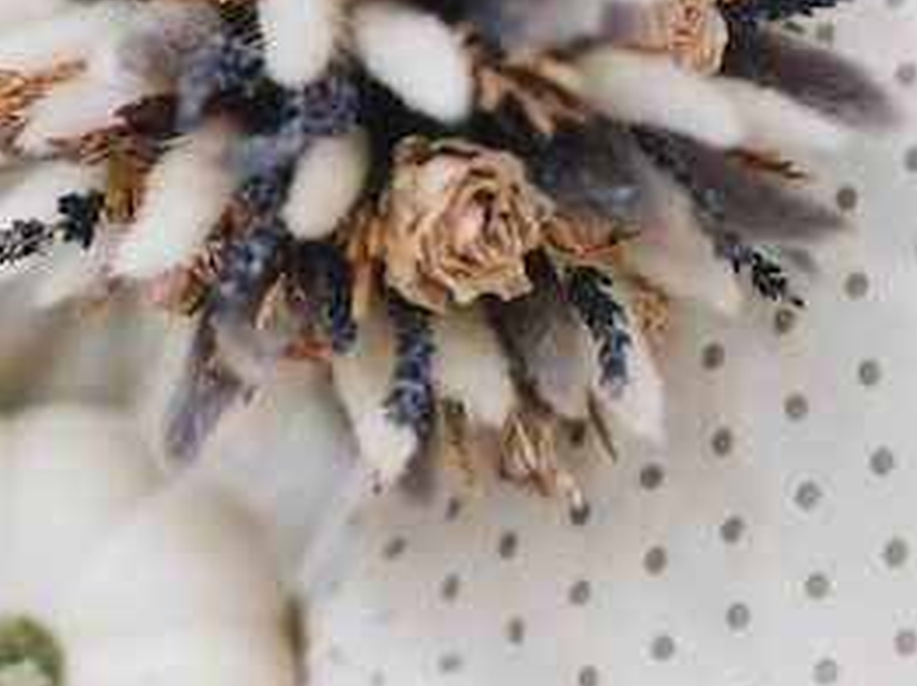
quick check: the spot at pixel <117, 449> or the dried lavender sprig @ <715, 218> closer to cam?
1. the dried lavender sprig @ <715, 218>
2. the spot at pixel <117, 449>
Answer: 1. the dried lavender sprig @ <715, 218>
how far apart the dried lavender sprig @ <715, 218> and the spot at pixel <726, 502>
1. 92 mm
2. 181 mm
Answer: 1. 92 mm
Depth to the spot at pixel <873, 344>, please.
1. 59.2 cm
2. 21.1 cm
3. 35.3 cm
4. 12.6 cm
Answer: 1. 59.2 cm
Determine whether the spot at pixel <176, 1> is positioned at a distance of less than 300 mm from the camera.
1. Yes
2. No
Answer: 2. No
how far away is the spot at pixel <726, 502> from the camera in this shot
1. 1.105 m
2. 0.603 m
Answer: 2. 0.603 m
